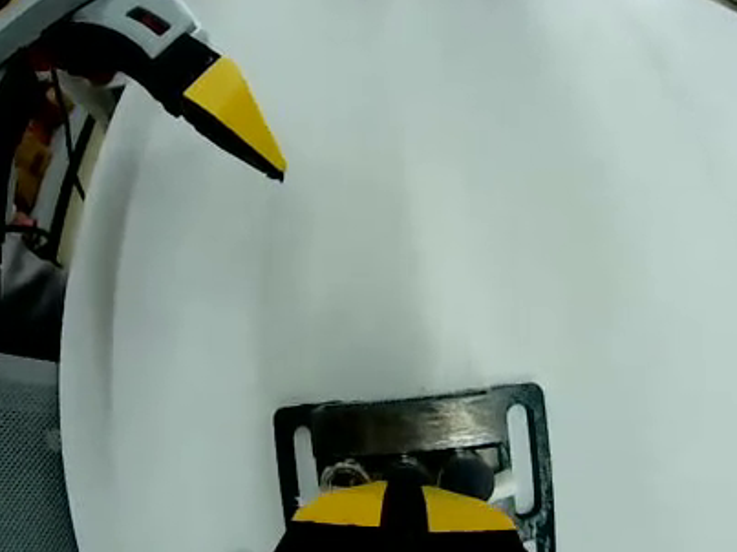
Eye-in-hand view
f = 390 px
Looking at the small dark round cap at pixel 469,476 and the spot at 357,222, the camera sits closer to the small dark round cap at pixel 469,476.
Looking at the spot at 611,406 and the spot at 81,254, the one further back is the spot at 81,254.
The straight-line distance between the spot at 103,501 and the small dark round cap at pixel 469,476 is 9.5 inches.
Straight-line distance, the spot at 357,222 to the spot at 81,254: 8.8 inches.
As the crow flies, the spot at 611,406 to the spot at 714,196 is 7.5 inches.
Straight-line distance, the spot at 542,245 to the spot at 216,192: 8.2 inches.
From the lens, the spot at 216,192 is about 9.6 inches away.
